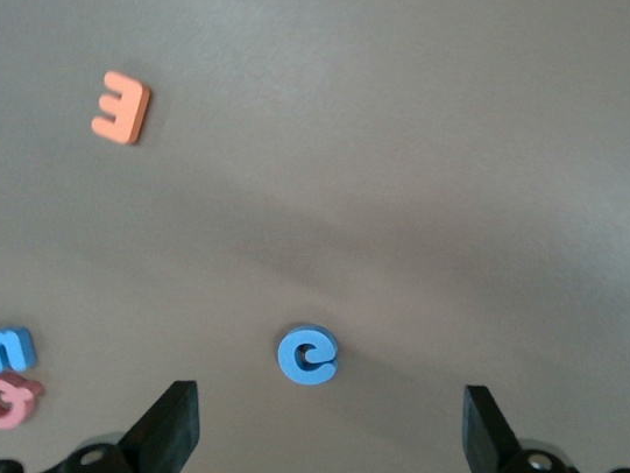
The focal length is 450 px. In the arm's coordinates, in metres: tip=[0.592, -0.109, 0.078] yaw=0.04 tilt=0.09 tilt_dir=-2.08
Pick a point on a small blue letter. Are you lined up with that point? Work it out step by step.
Small blue letter: at (308, 350)
Going straight down, the gripper lands at: (348, 325)
Gap right in the picture ≈ -0.023 m
Gap up in the picture ≈ -0.013 m
Picture right, in the arm's axes = (cos(yaw), sin(yaw)) = (cos(0.04), sin(0.04)) = (0.999, 0.040)
Picture up, in the arm's axes = (-sin(yaw), cos(yaw)) = (-0.040, 0.999)
Move = gap right × picture right + gap up × picture up = -0.023 × (0.999, 0.040) + (-0.013) × (-0.040, 0.999) = (-0.022, -0.014) m
Target = tip + move = (0.592, -0.109) + (-0.022, -0.014) = (0.570, -0.123) m
Distance to move = √((-0.022)² + (-0.014)²) = 0.026 m
Lined up (within 0.02 m)? 0.026 ≥ 0.02, so no
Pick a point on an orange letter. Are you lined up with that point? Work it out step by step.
Orange letter: at (127, 108)
Going straight down, the gripper lands at: (348, 325)
Gap right in the picture ≈ -0.105 m
Gap up in the picture ≈ 0.115 m
Picture right, in the arm's axes = (cos(yaw), sin(yaw)) = (cos(0.04), sin(0.04)) = (0.999, 0.040)
Picture up, in the arm's axes = (-sin(yaw), cos(yaw)) = (-0.040, 0.999)
Move = gap right × picture right + gap up × picture up = -0.105 × (0.999, 0.040) + 0.115 × (-0.040, 0.999) = (-0.109, 0.111) m
Target = tip + move = (0.592, -0.109) + (-0.109, 0.111) = (0.483, 0.002) m
Distance to move = √((-0.109)² + 0.111²) = 0.156 m
Lined up (within 0.02 m)? 0.156 ≥ 0.02, so no
